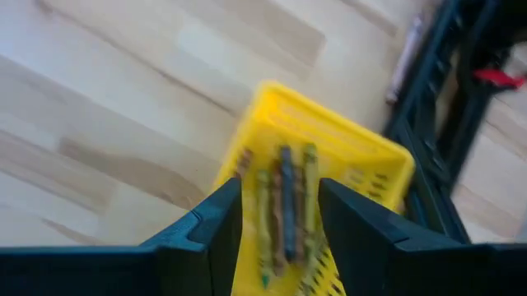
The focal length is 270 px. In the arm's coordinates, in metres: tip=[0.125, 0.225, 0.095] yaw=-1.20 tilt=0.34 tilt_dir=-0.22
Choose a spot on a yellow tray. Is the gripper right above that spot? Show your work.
Yellow tray: pixel (354, 156)
Going straight down, the gripper lands at: (249, 161)
Gap right in the image ~ 0.080 m
Gap up in the image ~ 0.004 m
Image right, in the arm's axes = (cos(yaw), sin(yaw)) = (cos(-1.20), sin(-1.20)) = (0.362, -0.932)
Image up, in the arm's axes = (-sin(yaw), cos(yaw)) = (0.932, 0.362)
Move = gap right * image right + gap up * image up = 0.080 * (0.362, -0.932) + 0.004 * (0.932, 0.362) = (0.033, -0.073) m
Goal = tip + move = (0.125, 0.225) + (0.033, -0.073) = (0.158, 0.152) m
Distance to move = sqrt(0.033**2 + (-0.073)**2) = 0.080 m
Lined up (within 0.02 m)? 0.080 >= 0.02, so no
